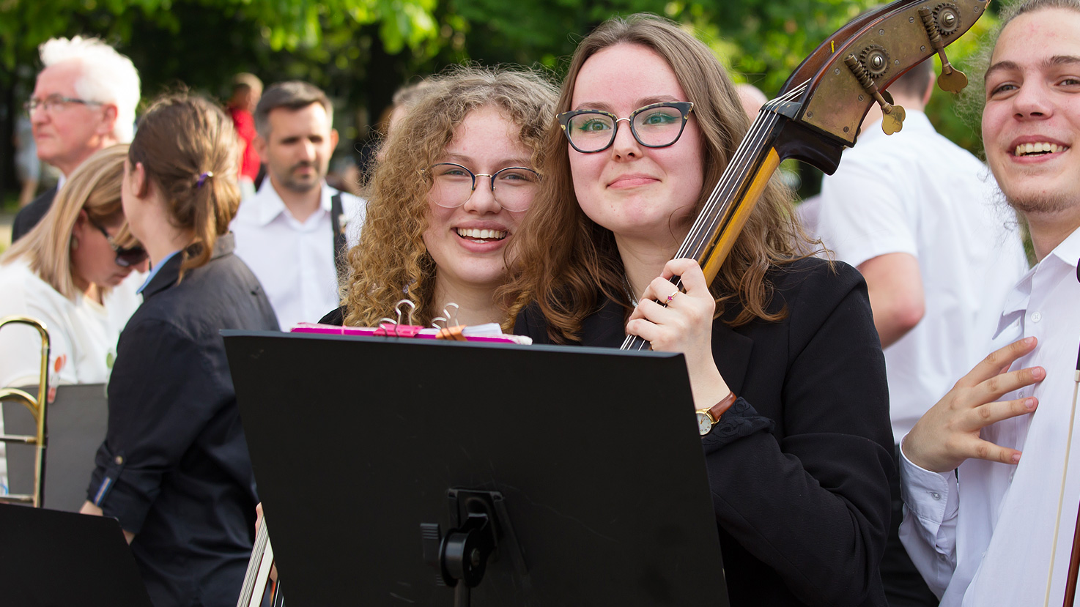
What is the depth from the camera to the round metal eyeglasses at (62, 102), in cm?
425.0
